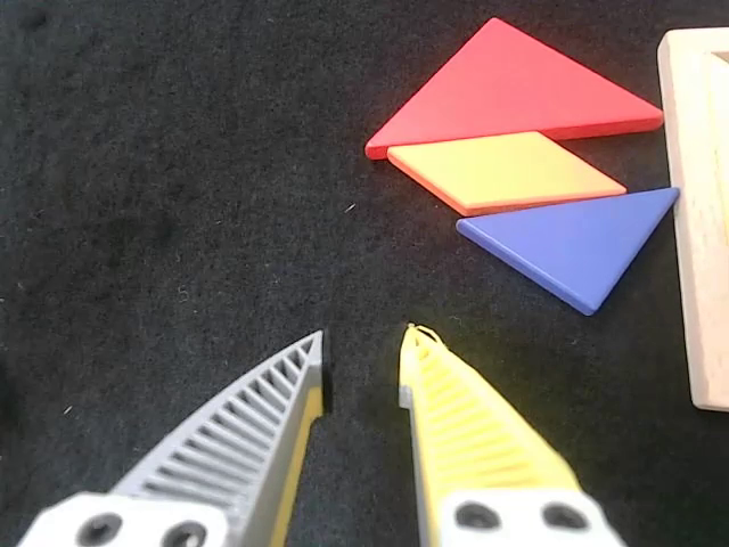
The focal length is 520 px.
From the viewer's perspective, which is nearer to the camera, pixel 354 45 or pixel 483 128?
pixel 483 128

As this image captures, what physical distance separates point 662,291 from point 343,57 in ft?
0.44

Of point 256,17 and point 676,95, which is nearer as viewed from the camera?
point 676,95

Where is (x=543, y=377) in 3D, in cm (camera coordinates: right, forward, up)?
(5.5, 14.8, -3.2)

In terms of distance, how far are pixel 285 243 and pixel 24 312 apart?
0.09 m

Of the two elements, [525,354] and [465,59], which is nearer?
[525,354]

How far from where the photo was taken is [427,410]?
106 millimetres

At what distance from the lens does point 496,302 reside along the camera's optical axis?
6.18 inches

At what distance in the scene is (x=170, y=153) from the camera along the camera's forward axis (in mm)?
191

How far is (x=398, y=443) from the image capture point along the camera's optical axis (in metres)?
0.15

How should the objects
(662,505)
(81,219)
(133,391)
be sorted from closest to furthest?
(662,505) → (133,391) → (81,219)

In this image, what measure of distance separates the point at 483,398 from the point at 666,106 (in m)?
0.13

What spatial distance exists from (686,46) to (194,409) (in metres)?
0.19

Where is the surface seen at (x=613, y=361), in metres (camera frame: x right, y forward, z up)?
(0.074, 0.147, -0.027)

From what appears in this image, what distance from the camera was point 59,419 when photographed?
0.16 meters

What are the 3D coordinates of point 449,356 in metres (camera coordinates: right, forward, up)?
(0.023, 0.123, -0.021)

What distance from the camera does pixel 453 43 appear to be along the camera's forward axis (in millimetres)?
189

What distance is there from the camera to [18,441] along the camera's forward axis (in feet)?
0.54

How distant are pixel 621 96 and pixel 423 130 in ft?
0.21

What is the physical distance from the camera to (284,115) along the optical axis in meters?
0.19

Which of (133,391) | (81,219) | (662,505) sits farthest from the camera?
(81,219)

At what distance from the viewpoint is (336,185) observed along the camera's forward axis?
0.18 m

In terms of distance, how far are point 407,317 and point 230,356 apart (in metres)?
0.06
